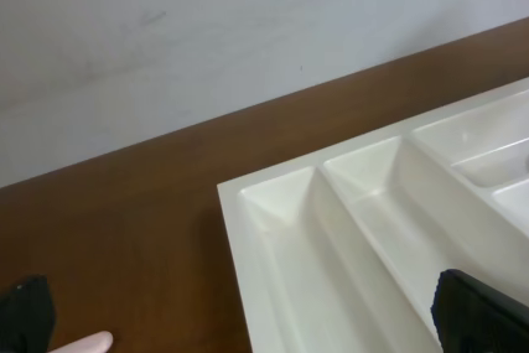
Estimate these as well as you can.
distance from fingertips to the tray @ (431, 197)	27.2 cm
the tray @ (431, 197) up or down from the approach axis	down
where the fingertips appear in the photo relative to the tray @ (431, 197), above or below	below
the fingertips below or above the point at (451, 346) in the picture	above
